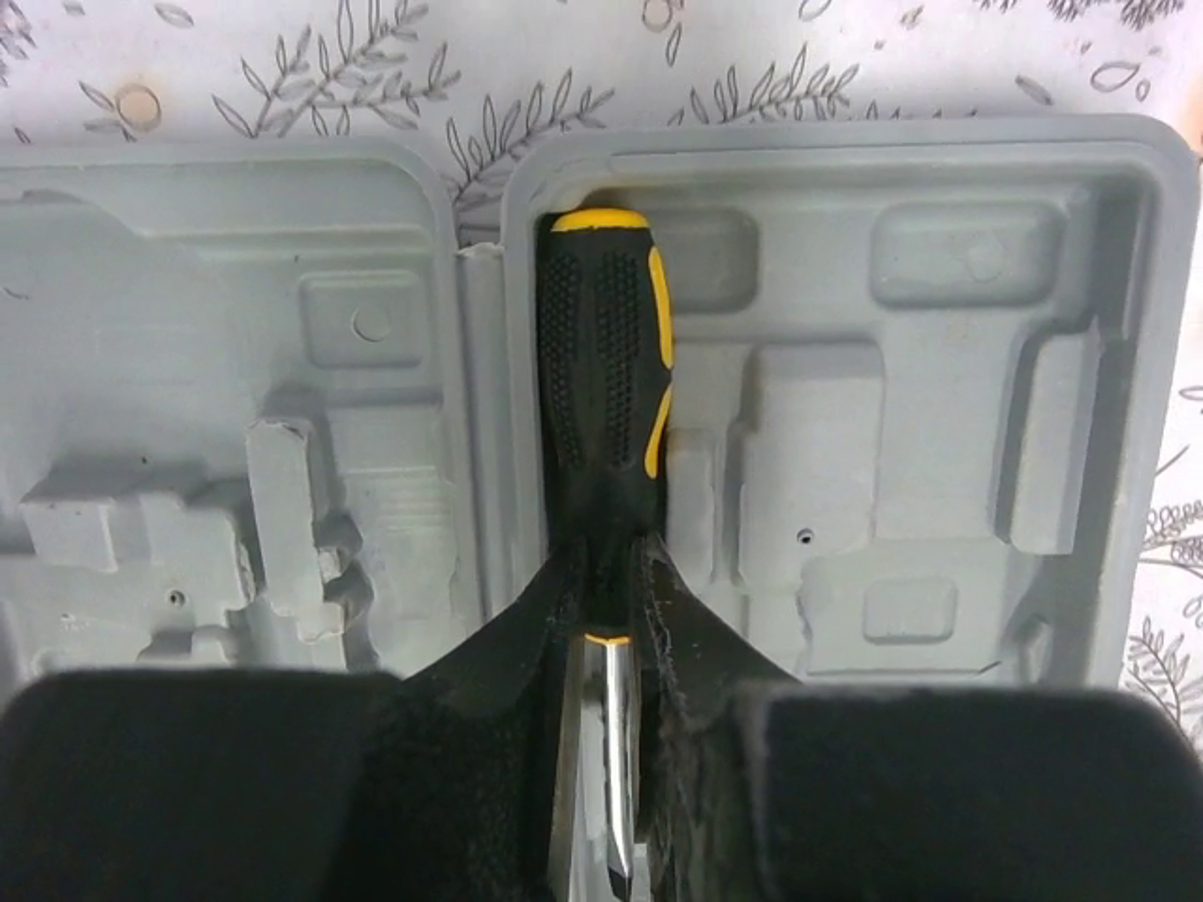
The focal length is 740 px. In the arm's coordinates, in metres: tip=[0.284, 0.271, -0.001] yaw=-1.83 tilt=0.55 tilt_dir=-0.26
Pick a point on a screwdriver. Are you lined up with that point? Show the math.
Screwdriver: pixel (604, 318)
Going straight down, the gripper lands at: (604, 551)
Gap right in the image ≈ 0.001 m
Gap up in the image ≈ 0.050 m
Image right, in the arm's axes = (cos(yaw), sin(yaw)) = (cos(-1.83), sin(-1.83)) = (-0.256, -0.967)
Image up, in the arm's axes = (-sin(yaw), cos(yaw)) = (0.967, -0.256)
Move = gap right × image right + gap up × image up = 0.001 × (-0.256, -0.967) + 0.050 × (0.967, -0.256) = (0.048, -0.014) m
Goal = tip + move = (0.284, 0.271) + (0.048, -0.014) = (0.332, 0.257) m
Distance to move = √(0.048² + (-0.014)²) = 0.050 m
Lined up (within 0.02 m)? 0.050 ≥ 0.02, so no
